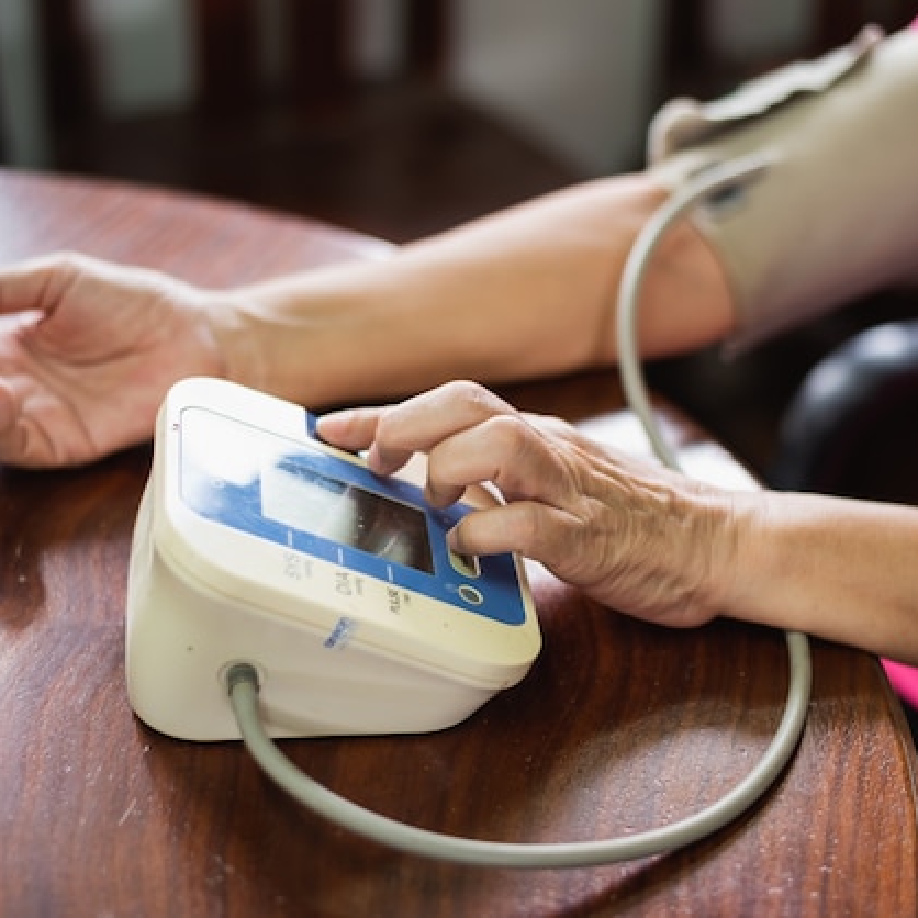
Q: Please tell me the depth of point (677,717) as seen from the camera. Round it.
A: 73cm
Q: Tell me the distance from the viewpoint to the blood pressure monitor. Round it.
A: 68cm
Q: does point (798,613) sit closer to the lens than the blood pressure cuff does
A: yes
Q: Which one is less deep in the scene, point (444,554) or point (859,91)?
A: point (444,554)
Q: The blood pressure monitor at (308,585) from point (444,554), distance? Round it.
A: 6cm
